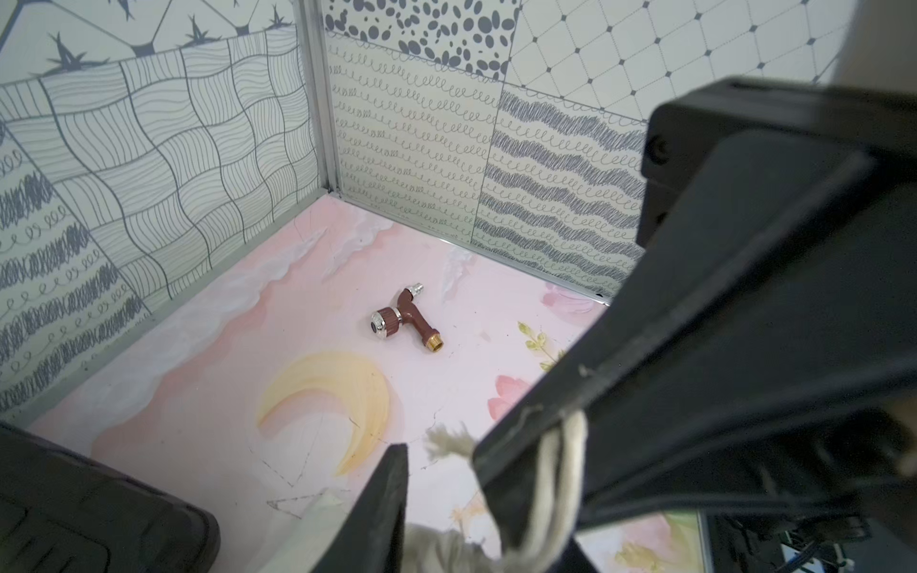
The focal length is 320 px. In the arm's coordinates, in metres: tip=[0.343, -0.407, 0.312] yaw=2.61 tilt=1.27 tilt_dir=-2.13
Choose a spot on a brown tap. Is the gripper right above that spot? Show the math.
Brown tap: at (387, 319)
Where the gripper would land: below the picture
Error right in the picture ≈ -0.070 m
Error up in the picture ≈ 0.252 m
Picture right, in the arm's axes = (cos(yaw), sin(yaw)) = (cos(2.61), sin(2.61)) = (-0.862, 0.507)
Picture up, in the arm's axes = (-sin(yaw), cos(yaw)) = (-0.507, -0.862)
Move = error right * picture right + error up * picture up = -0.070 * (-0.862, 0.507) + 0.252 * (-0.507, -0.862) = (-0.067, -0.253) m
Goal = tip + move = (0.343, -0.407) + (-0.067, -0.253) = (0.276, -0.660) m
Distance to move = sqrt((-0.067)^2 + (-0.253)^2) = 0.262 m
Lined up (within 0.02 m)? 0.262 >= 0.02, so no
